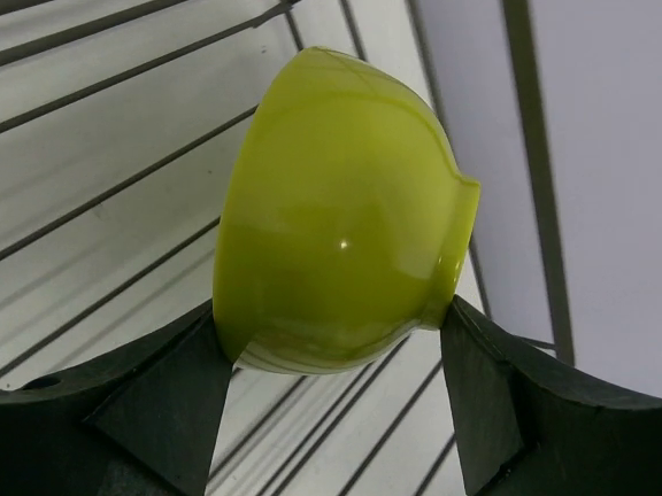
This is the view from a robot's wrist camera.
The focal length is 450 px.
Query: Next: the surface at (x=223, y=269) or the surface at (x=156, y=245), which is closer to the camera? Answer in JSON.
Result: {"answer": "surface at (x=223, y=269)"}
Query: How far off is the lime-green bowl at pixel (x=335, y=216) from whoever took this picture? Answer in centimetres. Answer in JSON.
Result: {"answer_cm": 10.8}
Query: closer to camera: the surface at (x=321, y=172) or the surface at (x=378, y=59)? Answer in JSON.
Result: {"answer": "surface at (x=321, y=172)"}
